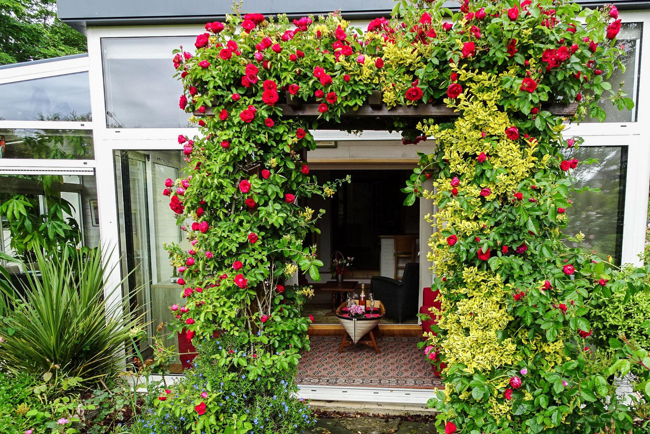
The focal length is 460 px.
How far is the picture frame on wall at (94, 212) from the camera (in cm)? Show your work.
Opposite edges: (93, 199), (95, 226)
Physical span: about 25.5 cm
Span in the image = sqrt((95 - 93)^2 + (226 - 199)^2) = 27 px
Distance = focal length * physical span / span in the image = 460 * 25.5 / 27 = 434.4 cm
